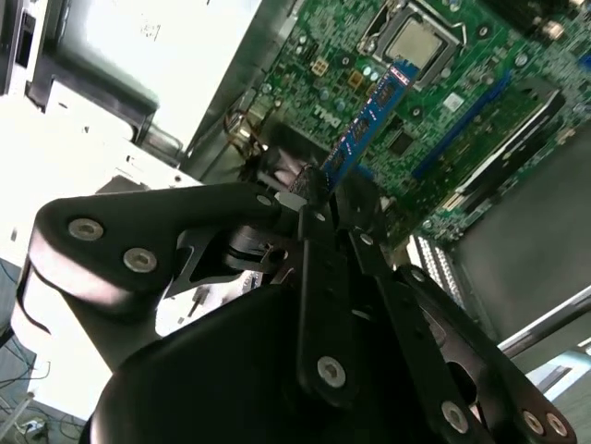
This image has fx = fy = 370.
Q: How much further from the lens than the spot at pixel (157, 263) is the spot at pixel (114, 48)?
A: 10.2 cm
